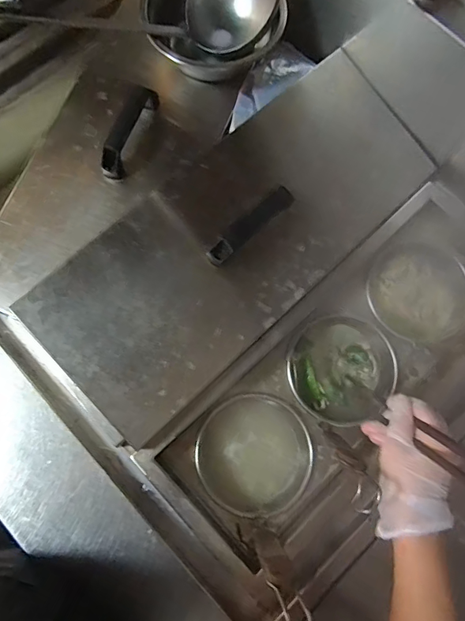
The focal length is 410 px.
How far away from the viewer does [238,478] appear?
57.7 centimetres

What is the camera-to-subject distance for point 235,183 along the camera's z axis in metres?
0.54

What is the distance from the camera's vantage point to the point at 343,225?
574 millimetres

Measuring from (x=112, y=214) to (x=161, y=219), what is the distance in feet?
0.32

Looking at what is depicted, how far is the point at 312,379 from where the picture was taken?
0.61 meters

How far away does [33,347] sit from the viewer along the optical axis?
0.54 meters

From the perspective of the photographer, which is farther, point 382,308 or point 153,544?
point 382,308

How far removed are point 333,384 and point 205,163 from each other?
0.36 metres

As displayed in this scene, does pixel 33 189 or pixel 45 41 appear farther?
pixel 45 41

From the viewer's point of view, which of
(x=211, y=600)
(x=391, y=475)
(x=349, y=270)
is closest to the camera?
(x=391, y=475)

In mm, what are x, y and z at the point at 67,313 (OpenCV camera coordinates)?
(-195, 4, 483)

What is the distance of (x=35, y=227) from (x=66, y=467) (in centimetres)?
31.2

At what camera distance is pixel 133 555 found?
46.9cm

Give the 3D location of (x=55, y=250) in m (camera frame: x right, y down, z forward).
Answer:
(-0.233, -0.079, 0.536)

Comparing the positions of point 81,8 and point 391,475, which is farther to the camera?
point 81,8

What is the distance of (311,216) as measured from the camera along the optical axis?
0.56 meters

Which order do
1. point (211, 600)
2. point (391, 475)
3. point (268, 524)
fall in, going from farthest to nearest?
point (268, 524) → point (211, 600) → point (391, 475)

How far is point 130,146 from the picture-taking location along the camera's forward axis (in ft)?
1.85

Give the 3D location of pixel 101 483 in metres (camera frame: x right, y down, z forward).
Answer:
(-0.157, 0.207, 0.484)

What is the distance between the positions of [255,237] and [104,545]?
41.3cm

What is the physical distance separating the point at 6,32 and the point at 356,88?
1.728ft

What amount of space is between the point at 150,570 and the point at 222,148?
52.9 centimetres

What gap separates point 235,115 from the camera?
1.972ft
